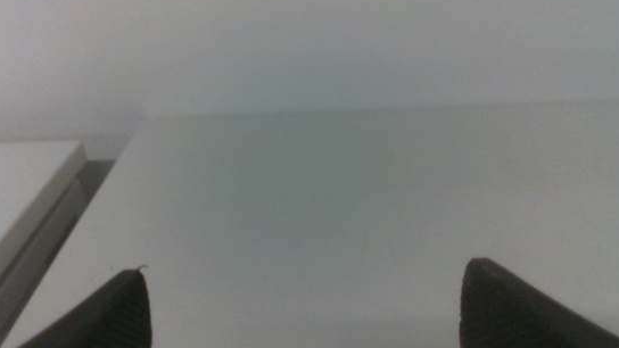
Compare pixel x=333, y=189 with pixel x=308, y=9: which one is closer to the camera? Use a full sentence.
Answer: Of pixel x=333, y=189 and pixel x=308, y=9, the shallower in depth is pixel x=333, y=189.
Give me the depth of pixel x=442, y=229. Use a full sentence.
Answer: Looking through the camera, pixel x=442, y=229 is about 432 millimeters away.
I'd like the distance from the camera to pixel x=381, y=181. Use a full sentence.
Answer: In this image, the depth of pixel x=381, y=181 is roughly 500 millimeters.
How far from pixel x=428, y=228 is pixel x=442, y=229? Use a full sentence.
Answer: Going straight from pixel x=442, y=229 to pixel x=428, y=228 covers 11 millimeters.
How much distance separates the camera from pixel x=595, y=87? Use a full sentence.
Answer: The z-distance from the camera to pixel x=595, y=87 is 626 millimeters.
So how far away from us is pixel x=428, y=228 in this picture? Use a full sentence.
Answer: The photo places pixel x=428, y=228 at a depth of 433 millimeters.
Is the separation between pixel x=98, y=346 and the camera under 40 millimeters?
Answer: No.
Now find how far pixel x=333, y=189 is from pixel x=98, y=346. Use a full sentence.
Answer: Pixel x=98, y=346 and pixel x=333, y=189 sit about 404 millimeters from each other.
